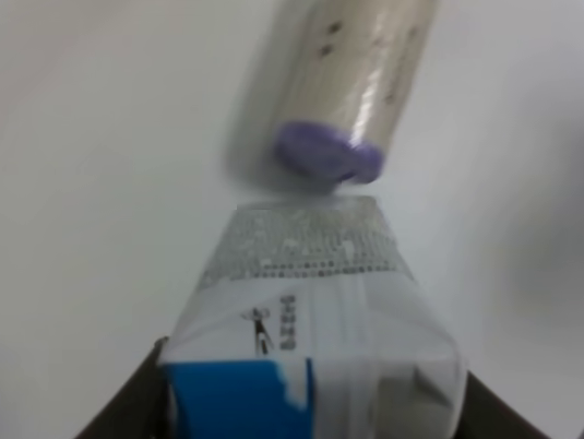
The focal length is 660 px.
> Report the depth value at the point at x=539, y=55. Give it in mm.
448 mm
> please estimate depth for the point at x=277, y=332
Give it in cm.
8.4 cm
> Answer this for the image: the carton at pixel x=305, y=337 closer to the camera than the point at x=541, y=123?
yes
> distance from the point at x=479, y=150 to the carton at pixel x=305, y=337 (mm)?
368 mm
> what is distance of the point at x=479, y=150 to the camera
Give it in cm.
42.7 cm
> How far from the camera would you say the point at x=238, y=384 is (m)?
0.079 m
